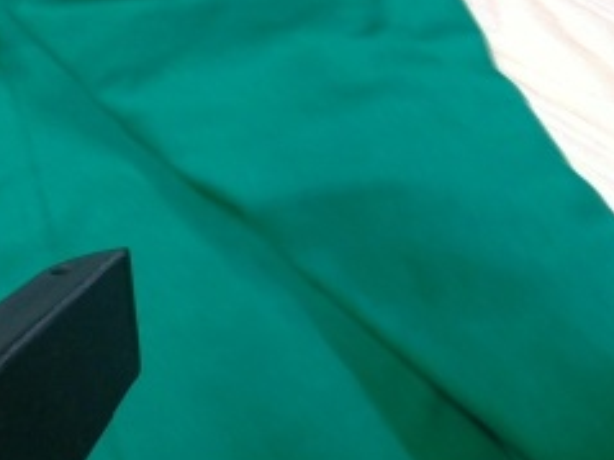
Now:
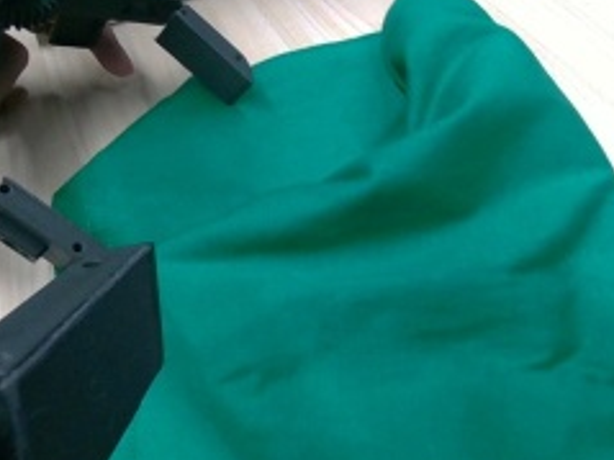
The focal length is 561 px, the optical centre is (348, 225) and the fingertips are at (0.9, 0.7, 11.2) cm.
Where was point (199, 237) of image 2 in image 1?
out of view
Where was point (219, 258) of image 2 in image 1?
[80, 2]
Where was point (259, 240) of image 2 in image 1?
out of view
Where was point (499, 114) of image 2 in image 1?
out of view
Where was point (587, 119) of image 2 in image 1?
out of view
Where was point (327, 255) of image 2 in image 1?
out of view
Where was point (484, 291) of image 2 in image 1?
out of view
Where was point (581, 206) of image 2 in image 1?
out of view
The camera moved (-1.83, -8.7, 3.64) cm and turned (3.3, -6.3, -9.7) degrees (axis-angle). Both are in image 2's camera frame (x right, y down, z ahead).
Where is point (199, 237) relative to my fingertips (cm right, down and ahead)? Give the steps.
In image 1: out of view, so can't triangulate
Depth by eye ~ 16.6 cm
Right of the camera = (x - centre x) * depth / focal length = (199 - 348) * 16.6 / 561 = -4.4 cm
Down from the camera = (y - centre y) * depth / focal length = (237 - 225) * 16.6 / 561 = 0.4 cm
Offset = (right, down, depth) - fingertips = (-4.4, 0.4, 16.6) - (0.9, 0.7, 11.2) = (-5.3, -0.3, 5.4) cm
Would closing now pinch that exact spot? no
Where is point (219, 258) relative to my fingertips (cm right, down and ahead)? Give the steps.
In image 1: (80, 2)
Lens distortion: small
With the camera's turn undone = (80, 2) rotated by (-3.3, 6.3, 9.7) degrees = (192, 13)
Shift in y = 13 - 258 = -245 px
Pixels from centre = 13 - 225 = -212 px
Depth = (focal length * move down - pixels from centre * move ahead) / shift = (561 * (-8.7) - (-212) * 3.64) / (-245) = (-4880.7 - (-771.68)) / (-245) = -4109.02 / (-245) = 16.8 cm
Right of the camera = (x - centre x) * depth / focal length = (219 - 348) * 16.8 / 561 = -3.9 cm
Down from the camera = (y - centre y) * depth / focal length = (258 - 225) * 16.8 / 561 = 1.0 cm
Offset = (right, down, depth) - fingertips = (-3.9, 1.0, 16.8) - (0.9, 0.7, 11.2) = (-4.8, 0.3, 5.6) cm
Would closing now pinch that exact spot? no
